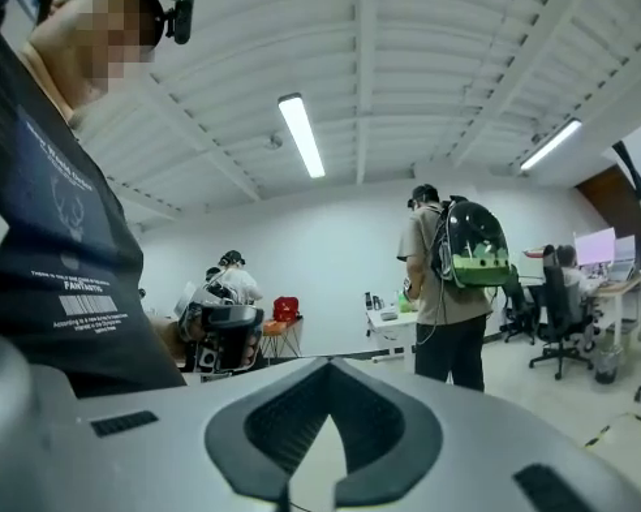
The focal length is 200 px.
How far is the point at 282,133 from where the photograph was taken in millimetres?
1923

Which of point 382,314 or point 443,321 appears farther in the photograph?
point 382,314

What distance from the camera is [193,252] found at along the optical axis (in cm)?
338.6

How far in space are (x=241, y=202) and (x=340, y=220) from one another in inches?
71.89

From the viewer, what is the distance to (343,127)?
209.9cm

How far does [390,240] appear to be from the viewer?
288.4 cm

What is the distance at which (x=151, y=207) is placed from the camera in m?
2.899

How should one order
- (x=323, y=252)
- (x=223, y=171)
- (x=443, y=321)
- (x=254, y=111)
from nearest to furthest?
1. (x=443, y=321)
2. (x=254, y=111)
3. (x=223, y=171)
4. (x=323, y=252)

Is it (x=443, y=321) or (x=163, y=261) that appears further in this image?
(x=163, y=261)

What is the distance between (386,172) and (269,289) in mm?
2752

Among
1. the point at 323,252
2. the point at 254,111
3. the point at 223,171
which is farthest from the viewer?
the point at 323,252

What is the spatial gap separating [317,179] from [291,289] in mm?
1883

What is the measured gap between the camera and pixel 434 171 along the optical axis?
2.830m

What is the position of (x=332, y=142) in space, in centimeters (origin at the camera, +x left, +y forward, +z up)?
(-15.2, 237.6, 148.3)

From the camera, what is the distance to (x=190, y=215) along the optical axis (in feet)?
11.635

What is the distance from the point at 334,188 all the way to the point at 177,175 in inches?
96.66

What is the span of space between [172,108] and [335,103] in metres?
1.586

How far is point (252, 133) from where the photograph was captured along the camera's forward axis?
2.041 m

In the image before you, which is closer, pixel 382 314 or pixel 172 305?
pixel 382 314

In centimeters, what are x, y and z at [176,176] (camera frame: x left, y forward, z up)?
(217.4, 250.8, 120.8)

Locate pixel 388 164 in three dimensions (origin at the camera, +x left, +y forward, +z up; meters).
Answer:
(-1.105, 2.957, 1.499)

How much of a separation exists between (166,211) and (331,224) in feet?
10.401

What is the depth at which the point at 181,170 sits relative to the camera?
7.830ft
